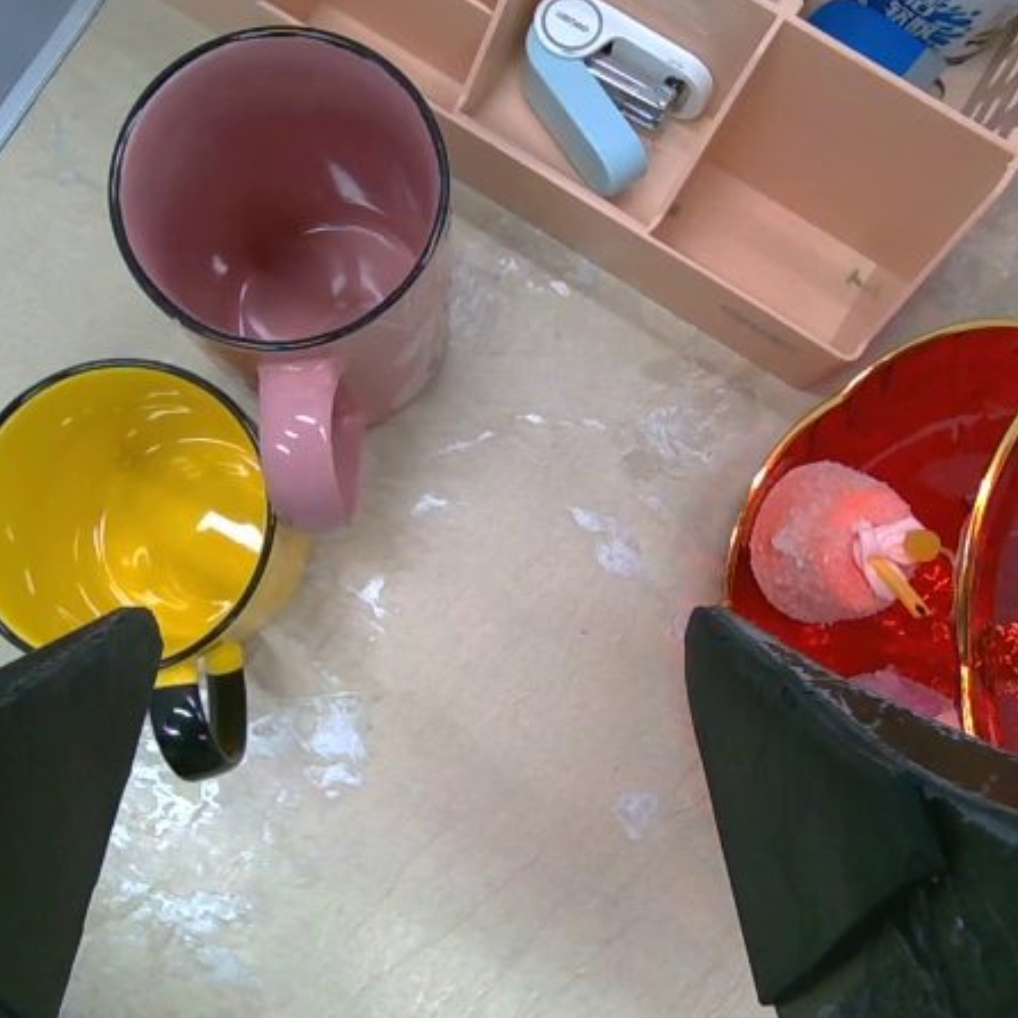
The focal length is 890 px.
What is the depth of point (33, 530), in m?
0.27
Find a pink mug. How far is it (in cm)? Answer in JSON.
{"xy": [281, 179], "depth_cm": 28.9}
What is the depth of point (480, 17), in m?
0.30
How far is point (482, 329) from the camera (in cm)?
34.3
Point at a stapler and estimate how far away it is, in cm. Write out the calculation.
Position in the image: (606, 76)
Endpoints: (535, 21), (654, 132)
Apparent size = √((654 - 535)² + (132 - 21)²) = 163 px
Actual size ≈ 5.6 cm
Depth = focal length · actual size / apparent size = 890 · 5.6 / 163 = 30.6 cm
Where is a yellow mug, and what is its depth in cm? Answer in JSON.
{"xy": [115, 491], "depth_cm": 31.6}
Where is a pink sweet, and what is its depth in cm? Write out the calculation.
Position in the image: (813, 514)
Endpoints: (809, 621), (843, 467)
Apparent size = √((843 - 809)² + (621 - 467)²) = 158 px
Actual size ≈ 5.5 cm
Depth = focal length · actual size / apparent size = 890 · 5.5 / 158 = 31.0 cm
